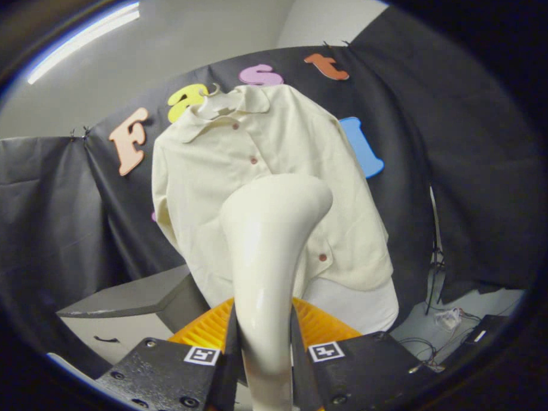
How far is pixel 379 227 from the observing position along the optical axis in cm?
38.0

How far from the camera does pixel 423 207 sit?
751mm

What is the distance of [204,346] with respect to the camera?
67mm

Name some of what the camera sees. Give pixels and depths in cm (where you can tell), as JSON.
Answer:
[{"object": "grey table", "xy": [129, 298]}, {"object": "glossy cream-white plastic garment steamer", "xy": [266, 255], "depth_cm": 11.4}, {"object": "floor", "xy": [418, 324]}, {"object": "pale hanger", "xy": [213, 102]}, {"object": "black cloth booth wall", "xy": [452, 172]}]

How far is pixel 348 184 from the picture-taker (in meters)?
0.389

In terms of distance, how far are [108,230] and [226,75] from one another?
3.162 feet

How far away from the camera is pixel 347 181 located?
39.0cm

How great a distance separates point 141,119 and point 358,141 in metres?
0.965

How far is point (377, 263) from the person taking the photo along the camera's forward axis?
0.360m

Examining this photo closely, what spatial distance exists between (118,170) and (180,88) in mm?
504

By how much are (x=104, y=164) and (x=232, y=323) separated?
3.227 feet

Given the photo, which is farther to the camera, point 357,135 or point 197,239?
point 357,135

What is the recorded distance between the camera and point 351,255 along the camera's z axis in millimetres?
365

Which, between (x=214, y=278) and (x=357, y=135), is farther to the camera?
(x=357, y=135)

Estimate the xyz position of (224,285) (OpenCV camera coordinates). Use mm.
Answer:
(-94, 176, 338)

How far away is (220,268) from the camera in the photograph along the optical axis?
34.3cm

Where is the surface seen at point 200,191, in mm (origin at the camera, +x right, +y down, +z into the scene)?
(-144, -33, 366)
